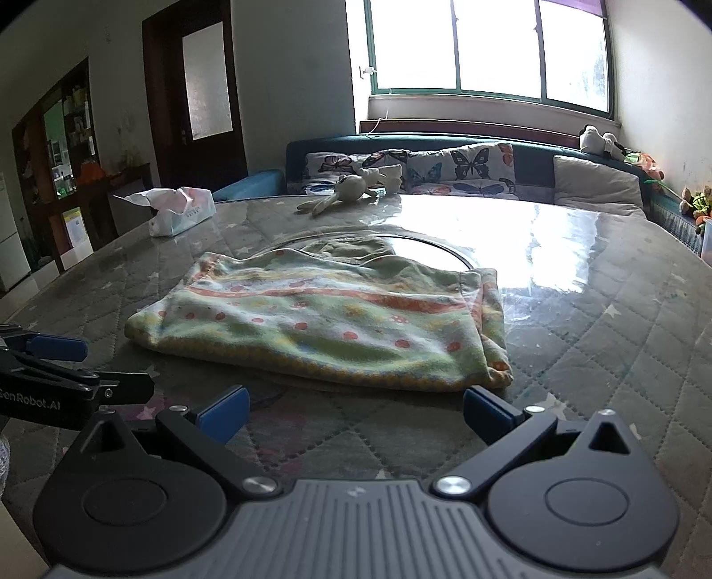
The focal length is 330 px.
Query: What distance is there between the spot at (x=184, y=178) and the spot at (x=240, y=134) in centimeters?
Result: 81.4
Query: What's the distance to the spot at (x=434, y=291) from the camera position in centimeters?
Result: 28.5
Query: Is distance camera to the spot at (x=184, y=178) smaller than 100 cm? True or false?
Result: False.
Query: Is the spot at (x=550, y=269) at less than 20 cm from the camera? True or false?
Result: False.
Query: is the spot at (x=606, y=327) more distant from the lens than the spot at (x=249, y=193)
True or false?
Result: False.
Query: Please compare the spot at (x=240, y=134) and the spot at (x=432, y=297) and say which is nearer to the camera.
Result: spot at (x=432, y=297)
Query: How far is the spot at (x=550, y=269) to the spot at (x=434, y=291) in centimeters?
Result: 15.7
